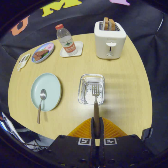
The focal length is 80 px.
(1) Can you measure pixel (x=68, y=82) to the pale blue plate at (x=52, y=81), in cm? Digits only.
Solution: 8.8
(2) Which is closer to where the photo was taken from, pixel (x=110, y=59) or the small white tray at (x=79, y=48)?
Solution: pixel (x=110, y=59)
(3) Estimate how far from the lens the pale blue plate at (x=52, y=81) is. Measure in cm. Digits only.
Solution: 35.0
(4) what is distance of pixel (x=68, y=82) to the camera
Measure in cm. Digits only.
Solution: 34.3
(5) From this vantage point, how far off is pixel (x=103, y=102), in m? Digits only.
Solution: 0.281
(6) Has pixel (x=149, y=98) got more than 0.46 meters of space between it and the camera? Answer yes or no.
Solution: No
